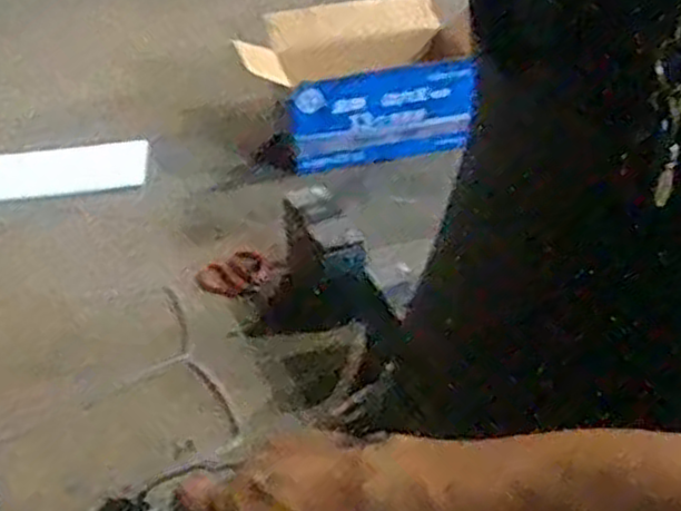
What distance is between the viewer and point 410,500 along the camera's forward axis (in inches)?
17.01

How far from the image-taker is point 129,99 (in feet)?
6.561

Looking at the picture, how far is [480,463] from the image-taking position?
1.390 ft

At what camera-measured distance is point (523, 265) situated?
66.8 cm

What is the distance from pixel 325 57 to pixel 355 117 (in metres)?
0.228

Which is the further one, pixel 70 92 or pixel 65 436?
pixel 70 92

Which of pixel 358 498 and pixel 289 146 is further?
pixel 289 146

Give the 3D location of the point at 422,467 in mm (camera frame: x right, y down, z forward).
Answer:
(42, 108, 434)

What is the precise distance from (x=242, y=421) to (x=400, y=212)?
50.9cm

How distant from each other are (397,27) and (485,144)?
4.114 ft

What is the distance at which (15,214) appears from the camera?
1680 millimetres

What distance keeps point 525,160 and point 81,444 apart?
879 millimetres

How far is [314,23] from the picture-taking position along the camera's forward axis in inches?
71.37

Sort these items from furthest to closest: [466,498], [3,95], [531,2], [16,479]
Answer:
[3,95] → [16,479] → [531,2] → [466,498]

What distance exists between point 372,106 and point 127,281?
23.19 inches

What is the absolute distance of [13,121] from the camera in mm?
1914

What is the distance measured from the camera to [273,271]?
1.466 m

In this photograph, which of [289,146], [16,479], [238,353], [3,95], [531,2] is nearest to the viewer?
[531,2]

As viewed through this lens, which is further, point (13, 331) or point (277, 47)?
point (277, 47)

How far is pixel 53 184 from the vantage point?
1.744 meters

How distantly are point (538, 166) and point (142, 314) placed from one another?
3.110ft

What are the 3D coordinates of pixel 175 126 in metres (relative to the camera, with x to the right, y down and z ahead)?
(-0.397, -0.310, 2.038)

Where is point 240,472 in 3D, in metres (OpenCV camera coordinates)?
(-0.055, 0.120, 0.468)
